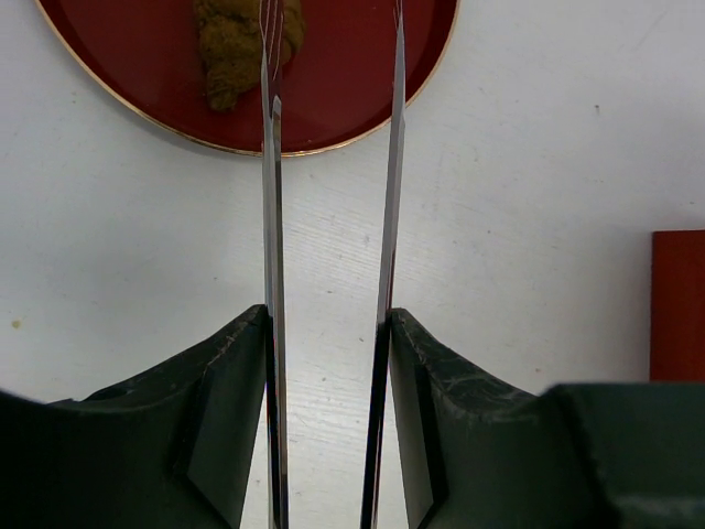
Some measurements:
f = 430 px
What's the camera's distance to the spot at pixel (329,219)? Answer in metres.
0.340 m

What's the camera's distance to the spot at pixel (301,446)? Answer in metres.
0.342 m

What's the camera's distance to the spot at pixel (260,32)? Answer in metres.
0.278 m

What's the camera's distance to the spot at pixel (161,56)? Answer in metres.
0.298 m

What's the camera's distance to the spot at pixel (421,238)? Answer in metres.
0.362 m

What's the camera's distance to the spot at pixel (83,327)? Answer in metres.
0.296 m

